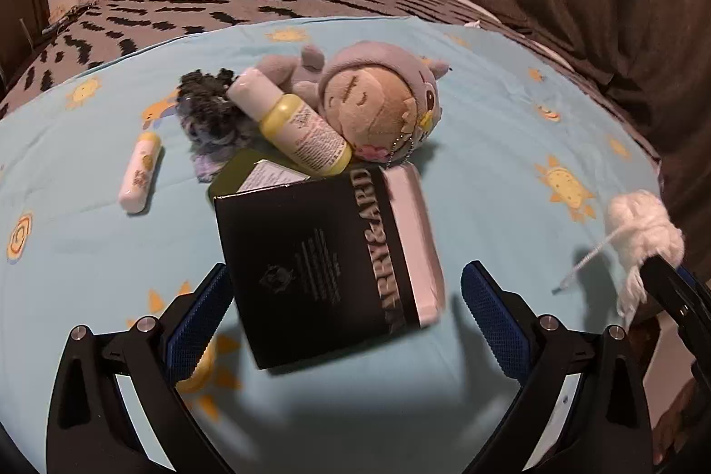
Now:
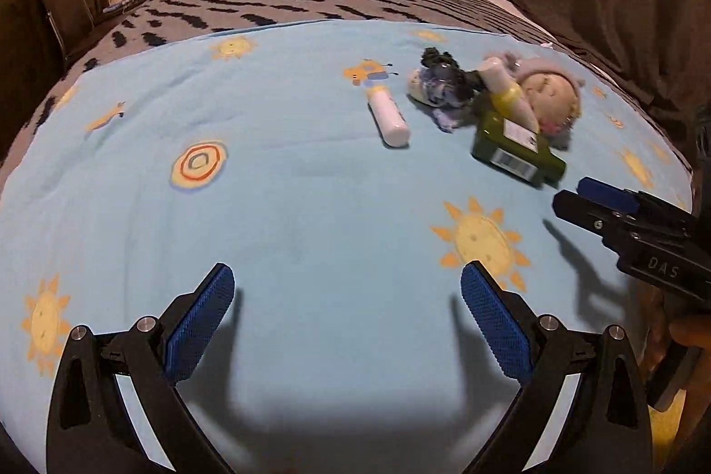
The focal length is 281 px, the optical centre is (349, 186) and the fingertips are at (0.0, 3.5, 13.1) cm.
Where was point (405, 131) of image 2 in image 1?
[132, 197]
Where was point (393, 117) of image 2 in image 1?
[128, 179]
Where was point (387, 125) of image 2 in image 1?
[122, 190]
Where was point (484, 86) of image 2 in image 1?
[244, 112]
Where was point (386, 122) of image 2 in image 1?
[122, 187]
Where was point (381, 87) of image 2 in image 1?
[147, 134]
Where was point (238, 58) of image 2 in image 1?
[81, 106]
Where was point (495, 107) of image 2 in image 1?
[267, 138]
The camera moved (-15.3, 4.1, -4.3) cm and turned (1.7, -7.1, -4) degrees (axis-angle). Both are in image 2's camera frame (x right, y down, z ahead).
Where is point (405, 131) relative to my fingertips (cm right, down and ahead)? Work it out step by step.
Match in image 1: (132, 197)
Lens distortion: too large to triangulate
Estimated depth ~ 19.1 cm
Right of the camera ~ 3.9 cm
Down from the camera ~ -3.9 cm
Offset = (right, down, depth) - fingertips = (3.9, -3.9, 19.1) - (0.0, 3.5, 13.1) = (3.9, -7.4, 6.0) cm
Between the fingers? no
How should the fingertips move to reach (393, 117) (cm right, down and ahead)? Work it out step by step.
Match in image 1: (128, 179)
Lens distortion: too large to triangulate
Estimated depth ~ 19.7 cm
Right of the camera ~ 3.2 cm
Down from the camera ~ -5.0 cm
Offset = (right, down, depth) - fingertips = (3.2, -5.0, 19.7) - (0.0, 3.5, 13.1) = (3.2, -8.5, 6.6) cm
Between the fingers? no
